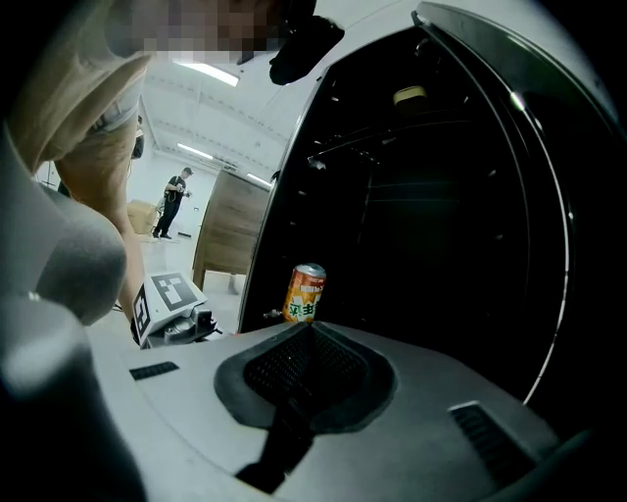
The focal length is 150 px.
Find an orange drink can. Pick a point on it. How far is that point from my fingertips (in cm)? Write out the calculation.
Where the fingertips would meet: pixel (302, 317), depth ~ 10.7 cm
Orange drink can: pixel (306, 291), depth ~ 23.9 cm
Ahead = object depth - fingertip depth = 23.9 - 10.7 = 13.2 cm
Right of the fingertips ~ -0.1 cm
Down from the fingertips ~ 2.0 cm
Total distance = sqrt(ahead**2 + right**2 + down**2) = sqrt(13.2**2 + (-0.1)**2 + 2.0**2) = 13.4 cm
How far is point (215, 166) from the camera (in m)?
4.03
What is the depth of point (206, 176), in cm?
393.5
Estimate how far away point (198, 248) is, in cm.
68.8
